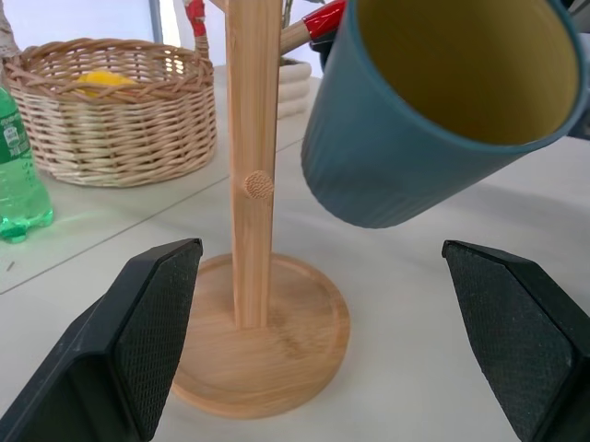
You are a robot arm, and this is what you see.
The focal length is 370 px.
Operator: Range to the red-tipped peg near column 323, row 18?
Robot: 141 mm
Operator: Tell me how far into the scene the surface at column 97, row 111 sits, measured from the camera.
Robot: 328 mm
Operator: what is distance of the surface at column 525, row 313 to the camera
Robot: 69 mm
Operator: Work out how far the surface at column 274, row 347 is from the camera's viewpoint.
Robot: 228 mm
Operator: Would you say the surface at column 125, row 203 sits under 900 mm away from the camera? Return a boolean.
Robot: true
